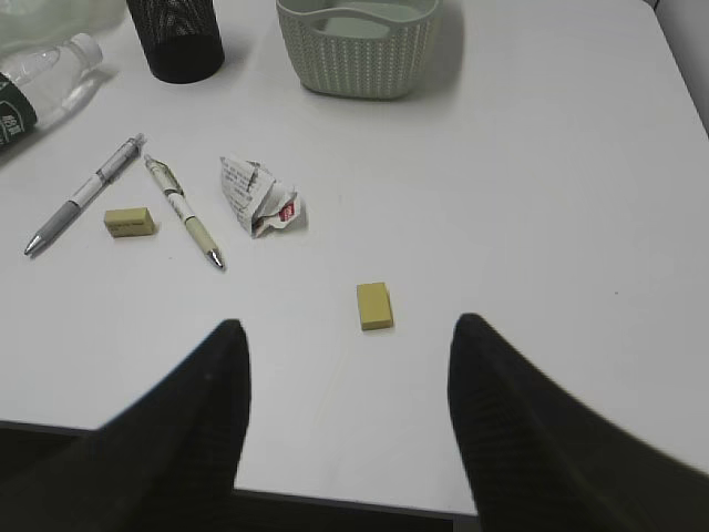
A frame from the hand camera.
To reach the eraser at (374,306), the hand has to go right.
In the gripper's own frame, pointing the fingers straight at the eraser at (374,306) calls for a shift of 2.0 centimeters to the right and 12.1 centimeters down.
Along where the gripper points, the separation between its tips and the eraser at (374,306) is 22.4 centimeters.
